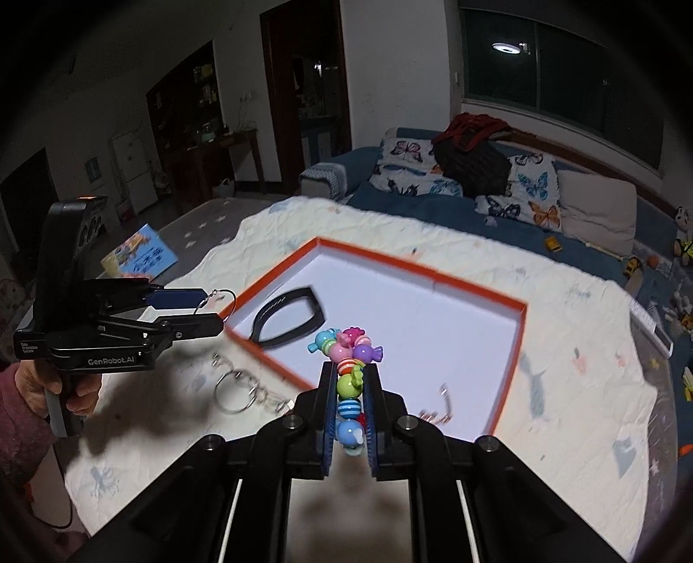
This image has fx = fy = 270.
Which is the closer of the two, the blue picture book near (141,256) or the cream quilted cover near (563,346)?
cream quilted cover
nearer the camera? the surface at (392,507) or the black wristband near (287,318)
surface at (392,507)
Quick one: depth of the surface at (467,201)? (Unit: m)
1.176
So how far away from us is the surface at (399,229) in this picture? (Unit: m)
0.378
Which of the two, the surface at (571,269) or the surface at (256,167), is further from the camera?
surface at (256,167)
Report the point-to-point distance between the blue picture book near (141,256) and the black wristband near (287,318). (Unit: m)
0.338
